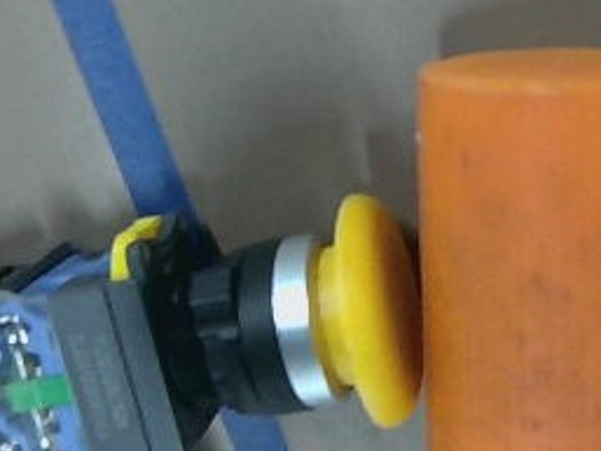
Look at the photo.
Distance of pixel (x=340, y=407) relative to pixel (x=581, y=195)? I need it in centimetres. Approximately 7.7 cm
the depth at pixel (x=581, y=195)? I need it in centimetres. Approximately 15.5 cm
From the camera, how far is pixel (x=78, y=162)? I need it in centimetres. Approximately 20.6 cm
What is the true 3D distance from pixel (x=267, y=113) to pixel (x=452, y=293)? I need it in centimetres. Approximately 5.2 cm
How far is pixel (x=340, y=407) from where the picture was taken? I need it in centimetres. Approximately 21.2 cm
I need the actual distance from pixel (x=78, y=162) to pixel (x=595, y=314), not the on-screen one. I need it in centimetres. Approximately 9.9 cm
If I'm looking through this camera, how far away is pixel (x=595, y=314)? I need it in centimetres. Approximately 15.9 cm
Let me know the depth of pixel (x=267, y=113). I need it in centimetres. Approximately 19.9 cm
